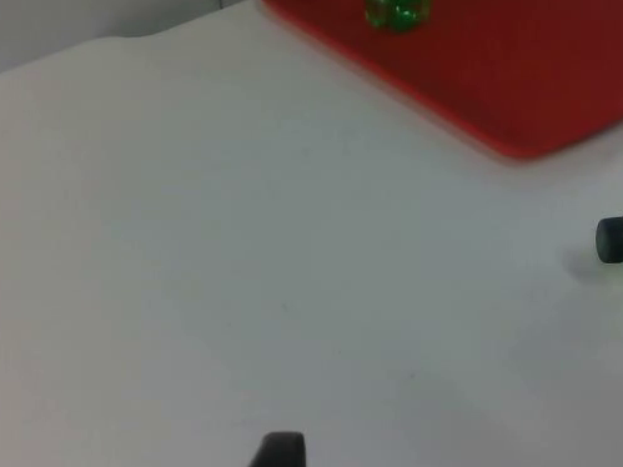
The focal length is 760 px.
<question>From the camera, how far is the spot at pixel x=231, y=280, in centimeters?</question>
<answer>Looks like 52.0 cm.</answer>
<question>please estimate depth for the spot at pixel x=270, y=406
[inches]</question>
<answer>Looks like 17.6 in.</answer>
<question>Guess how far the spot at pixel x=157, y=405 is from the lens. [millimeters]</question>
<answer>Somewhere near 456 mm.</answer>
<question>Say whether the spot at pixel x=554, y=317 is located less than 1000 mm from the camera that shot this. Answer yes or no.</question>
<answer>yes</answer>
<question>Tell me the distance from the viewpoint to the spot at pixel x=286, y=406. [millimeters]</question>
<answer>It's 447 mm away.</answer>
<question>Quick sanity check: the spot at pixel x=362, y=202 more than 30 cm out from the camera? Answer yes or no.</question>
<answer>yes</answer>
